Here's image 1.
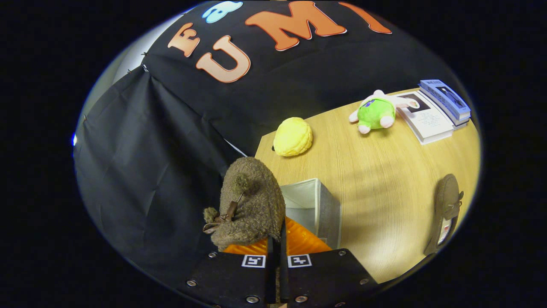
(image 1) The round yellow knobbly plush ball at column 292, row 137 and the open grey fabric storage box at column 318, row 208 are 35.3 centimetres apart.
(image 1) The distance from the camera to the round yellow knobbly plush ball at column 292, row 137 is 49.8 centimetres.
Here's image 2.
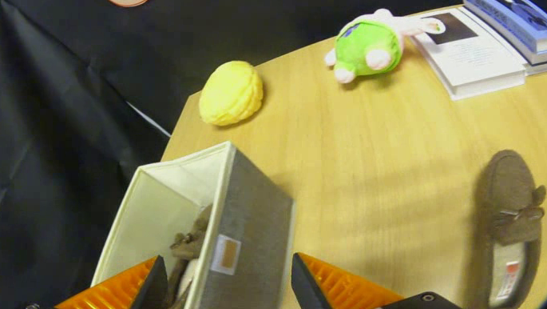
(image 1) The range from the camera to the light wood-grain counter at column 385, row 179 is 28.9 centimetres.
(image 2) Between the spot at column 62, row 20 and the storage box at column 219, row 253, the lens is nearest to the storage box at column 219, row 253.
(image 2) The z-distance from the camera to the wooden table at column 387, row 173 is 35.1 centimetres.
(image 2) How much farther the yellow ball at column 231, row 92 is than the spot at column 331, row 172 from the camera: 13.6 centimetres.
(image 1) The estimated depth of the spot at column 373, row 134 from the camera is 38.2 centimetres.
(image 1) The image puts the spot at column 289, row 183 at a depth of 49.9 centimetres.
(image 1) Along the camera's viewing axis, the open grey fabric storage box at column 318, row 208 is 19.2 centimetres out.
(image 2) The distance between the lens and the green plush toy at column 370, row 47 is 37.1 centimetres.
